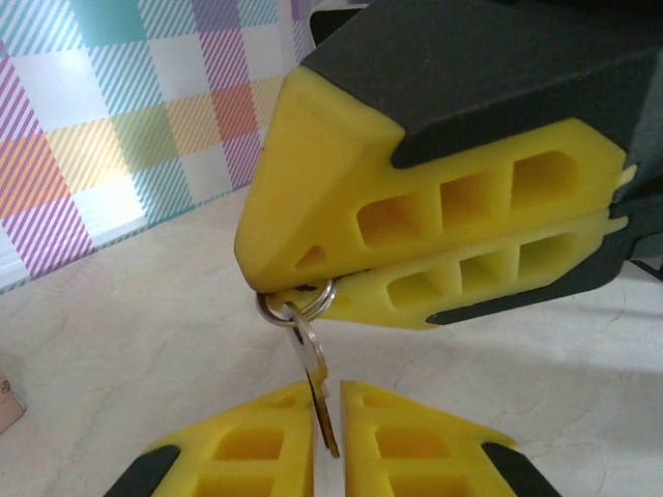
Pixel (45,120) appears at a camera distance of 52 centimeters.
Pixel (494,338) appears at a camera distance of 38 centimeters.
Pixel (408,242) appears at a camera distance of 7 centimeters.
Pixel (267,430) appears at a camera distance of 7 centimeters.
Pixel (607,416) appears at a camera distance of 30 centimeters.
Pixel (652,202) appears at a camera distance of 7 centimeters.
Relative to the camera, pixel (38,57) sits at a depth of 50 centimeters.
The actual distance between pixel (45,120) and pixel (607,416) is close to 68 centimeters.
